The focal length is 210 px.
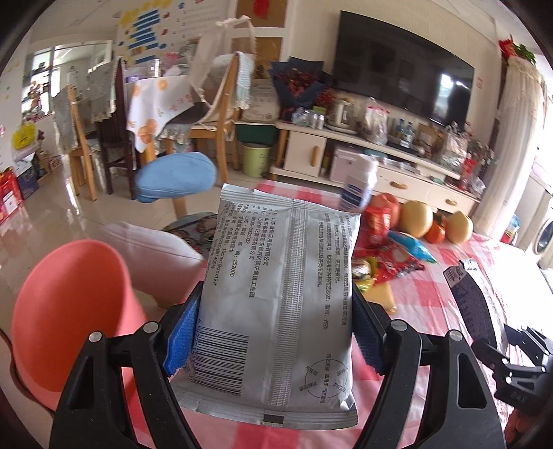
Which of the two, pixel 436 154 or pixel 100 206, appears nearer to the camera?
pixel 100 206

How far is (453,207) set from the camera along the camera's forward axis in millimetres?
1309

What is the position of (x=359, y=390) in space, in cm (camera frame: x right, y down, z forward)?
(8.4, 16.6, 15.9)

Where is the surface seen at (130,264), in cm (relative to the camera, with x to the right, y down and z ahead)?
(-24.6, 6.0, 28.9)

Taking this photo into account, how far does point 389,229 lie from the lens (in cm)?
38.3

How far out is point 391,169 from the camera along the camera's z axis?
1293 millimetres

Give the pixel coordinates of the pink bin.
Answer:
[69, 311]

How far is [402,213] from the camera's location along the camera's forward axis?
0.38m

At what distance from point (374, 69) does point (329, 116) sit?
0.56 m

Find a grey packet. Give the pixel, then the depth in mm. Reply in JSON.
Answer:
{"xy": [280, 296], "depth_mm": 98}

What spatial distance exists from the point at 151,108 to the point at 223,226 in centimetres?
121.7

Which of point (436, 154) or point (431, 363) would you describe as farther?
point (436, 154)

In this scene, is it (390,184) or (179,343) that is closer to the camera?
(179,343)

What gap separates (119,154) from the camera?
1209 mm

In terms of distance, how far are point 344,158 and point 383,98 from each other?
0.63m

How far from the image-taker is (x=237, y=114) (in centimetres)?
139.9

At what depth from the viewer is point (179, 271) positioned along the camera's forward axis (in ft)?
0.92

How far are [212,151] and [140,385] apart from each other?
1.97 m

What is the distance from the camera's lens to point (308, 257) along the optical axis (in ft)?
0.36
